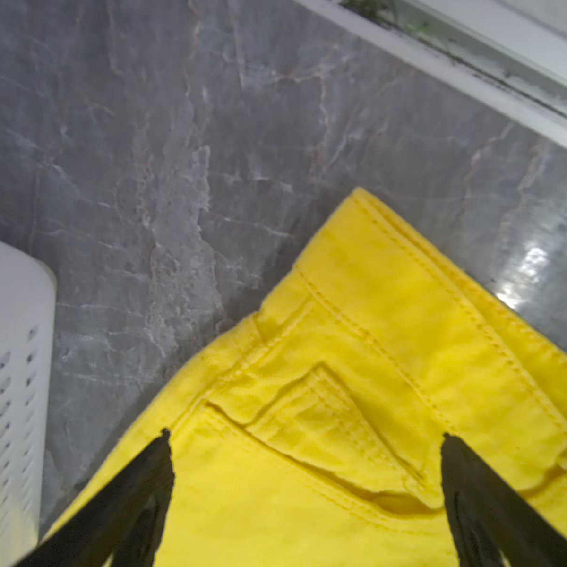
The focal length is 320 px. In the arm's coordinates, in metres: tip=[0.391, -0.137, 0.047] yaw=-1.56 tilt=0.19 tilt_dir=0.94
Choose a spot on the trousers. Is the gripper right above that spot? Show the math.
Trousers: at (338, 491)
Going straight down, the gripper lands at: (314, 397)
Gap right in the picture ≈ 0.010 m
Gap up in the picture ≈ -0.047 m
Picture right, in the arm's axes = (cos(yaw), sin(yaw)) = (cos(-1.56), sin(-1.56)) = (0.011, -1.000)
Picture up, in the arm's axes = (-sin(yaw), cos(yaw)) = (1.000, 0.011)
Move = gap right × picture right + gap up × picture up = 0.010 × (0.011, -1.000) + (-0.047) × (1.000, 0.011) = (-0.047, -0.011) m
Target = tip + move = (0.391, -0.137) + (-0.047, -0.011) = (0.344, -0.148) m
Distance to move = √((-0.047)² + (-0.011)²) = 0.048 m
Lined up (within 0.02 m)? 0.048 ≥ 0.02, so no
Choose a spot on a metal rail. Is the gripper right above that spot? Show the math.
Metal rail: at (534, 98)
Going straight down, the gripper lands at: (314, 397)
Gap right in the picture ≈ 0.059 m
Gap up in the picture ≈ 0.093 m
Picture right, in the arm's axes = (cos(yaw), sin(yaw)) = (cos(-1.56), sin(-1.56)) = (0.011, -1.000)
Picture up, in the arm's axes = (-sin(yaw), cos(yaw)) = (1.000, 0.011)
Move = gap right × picture right + gap up × picture up = 0.059 × (0.011, -1.000) + 0.093 × (1.000, 0.011) = (0.094, -0.058) m
Target = tip + move = (0.391, -0.137) + (0.094, -0.058) = (0.485, -0.195) m
Distance to move = √(0.094² + (-0.058)²) = 0.110 m
Lined up (within 0.02 m)? 0.110 ≥ 0.02, so no
